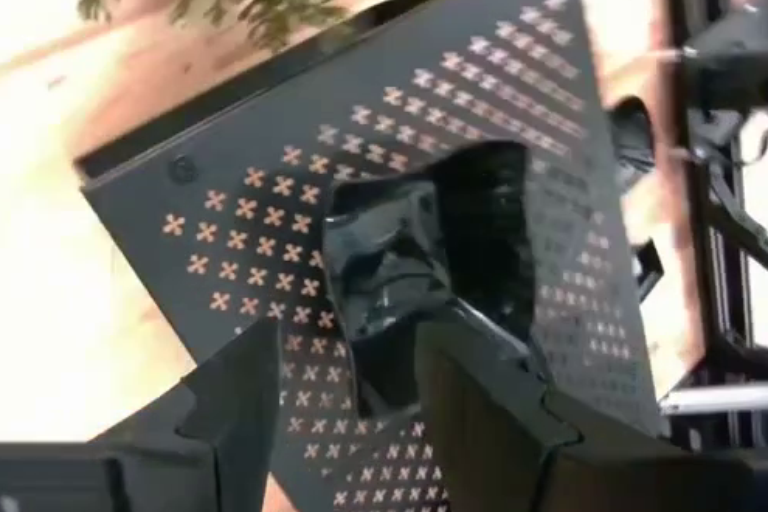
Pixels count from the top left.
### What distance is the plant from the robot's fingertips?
143 mm.

